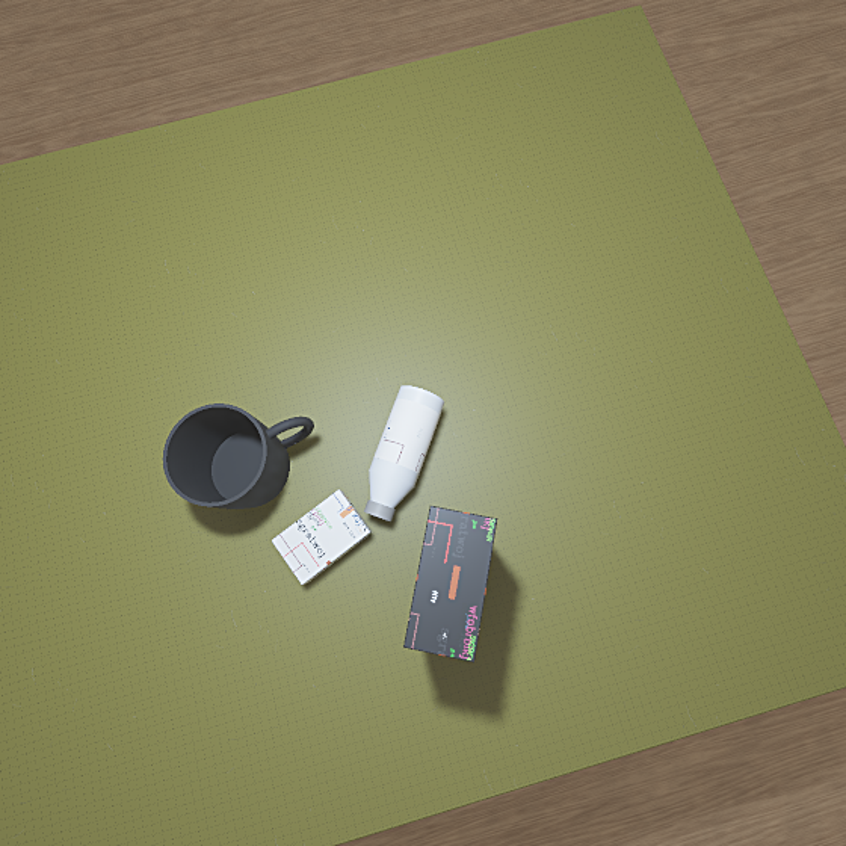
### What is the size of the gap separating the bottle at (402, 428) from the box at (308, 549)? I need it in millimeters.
7 mm

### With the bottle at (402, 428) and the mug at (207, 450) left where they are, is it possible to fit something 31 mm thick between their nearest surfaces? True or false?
True

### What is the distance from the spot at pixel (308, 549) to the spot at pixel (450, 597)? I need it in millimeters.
208 mm

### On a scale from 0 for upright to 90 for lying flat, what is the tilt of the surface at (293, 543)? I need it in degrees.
90 degrees

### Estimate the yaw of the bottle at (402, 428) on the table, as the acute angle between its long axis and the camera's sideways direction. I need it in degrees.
70 degrees

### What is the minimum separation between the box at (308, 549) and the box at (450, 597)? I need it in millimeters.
57 mm

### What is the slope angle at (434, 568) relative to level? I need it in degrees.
0 degrees

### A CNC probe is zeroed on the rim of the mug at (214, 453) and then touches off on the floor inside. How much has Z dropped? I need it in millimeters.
91 mm

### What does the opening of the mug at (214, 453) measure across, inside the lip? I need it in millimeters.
88 mm

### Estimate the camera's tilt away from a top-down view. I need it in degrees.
12 degrees

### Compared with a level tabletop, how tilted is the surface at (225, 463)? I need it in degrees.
0 degrees

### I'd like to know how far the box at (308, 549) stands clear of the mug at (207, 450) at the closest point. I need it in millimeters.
37 mm

